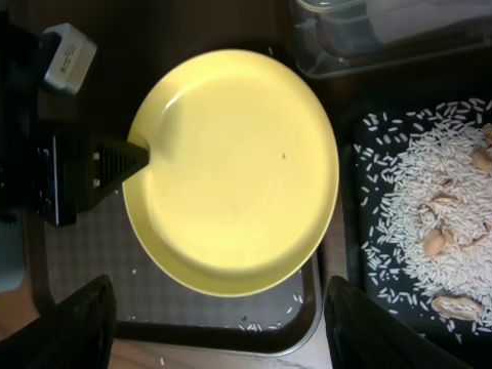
[request] How much more forward travel do the fingers need to be level with the round yellow plate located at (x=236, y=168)? Answer in cm. Just the number.
[reply] 18
[request] Is the arm lined up on the round yellow plate, give or take 2 centimetres? True or false?
[reply] False.
